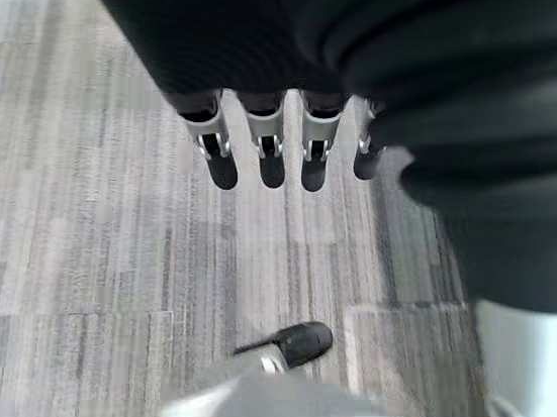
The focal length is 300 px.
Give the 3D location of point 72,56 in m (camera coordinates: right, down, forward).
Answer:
(-0.400, -0.295, 0.616)

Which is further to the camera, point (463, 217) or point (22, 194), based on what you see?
point (22, 194)

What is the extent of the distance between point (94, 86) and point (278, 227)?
447mm

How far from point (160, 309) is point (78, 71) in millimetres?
484

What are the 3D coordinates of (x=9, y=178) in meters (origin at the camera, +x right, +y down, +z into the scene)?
(-0.480, -0.053, 0.551)

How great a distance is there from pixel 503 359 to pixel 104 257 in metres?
0.591

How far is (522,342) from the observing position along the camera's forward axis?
7.0 cm

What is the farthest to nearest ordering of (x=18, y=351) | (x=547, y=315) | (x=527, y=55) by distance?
(x=18, y=351), (x=547, y=315), (x=527, y=55)

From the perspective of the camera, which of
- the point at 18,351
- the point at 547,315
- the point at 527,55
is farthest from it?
the point at 18,351

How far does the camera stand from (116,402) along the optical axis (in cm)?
47.4

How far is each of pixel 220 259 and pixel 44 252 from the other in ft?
0.990

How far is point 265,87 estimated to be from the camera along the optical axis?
82mm

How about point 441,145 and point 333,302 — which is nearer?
point 441,145

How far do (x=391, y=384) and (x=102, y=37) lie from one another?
84.8cm

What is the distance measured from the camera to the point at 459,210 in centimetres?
6.3

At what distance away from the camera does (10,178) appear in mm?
552

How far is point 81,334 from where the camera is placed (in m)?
0.499

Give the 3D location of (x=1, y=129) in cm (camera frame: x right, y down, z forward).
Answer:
(-50.7, -14.3, 57.0)

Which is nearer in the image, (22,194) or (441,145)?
(441,145)

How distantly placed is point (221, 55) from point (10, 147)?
68.8cm

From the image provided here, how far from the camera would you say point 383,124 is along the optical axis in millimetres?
64

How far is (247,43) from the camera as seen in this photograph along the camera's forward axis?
0.067 m

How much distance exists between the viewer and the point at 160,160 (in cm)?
59.1
